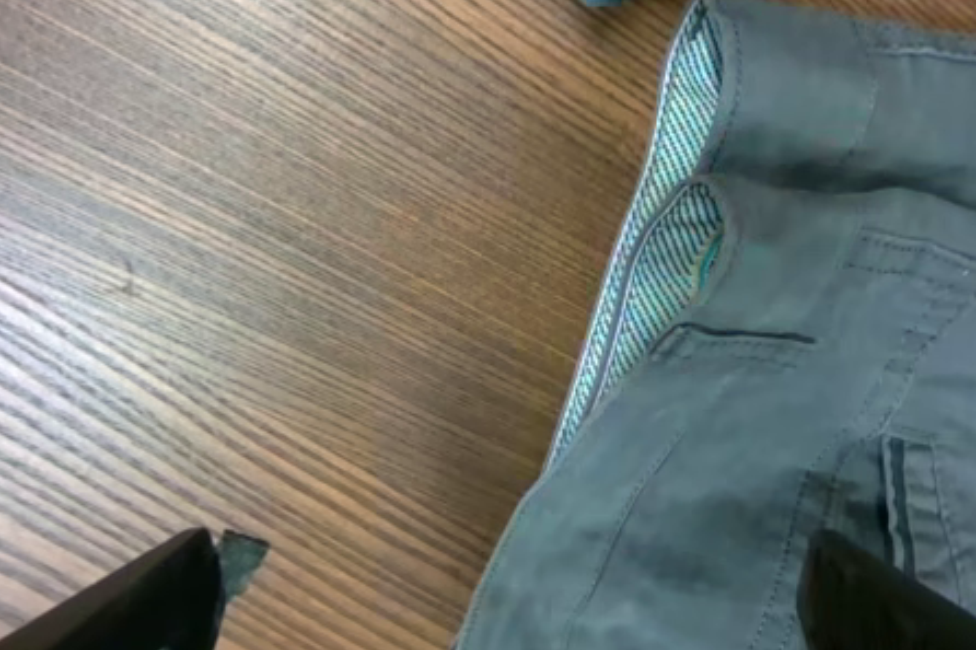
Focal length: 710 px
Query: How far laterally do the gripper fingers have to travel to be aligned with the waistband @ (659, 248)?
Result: Right by 1.6 in.
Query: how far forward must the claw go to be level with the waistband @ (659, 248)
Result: ~4.5 in.
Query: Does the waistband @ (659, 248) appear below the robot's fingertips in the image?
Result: No.
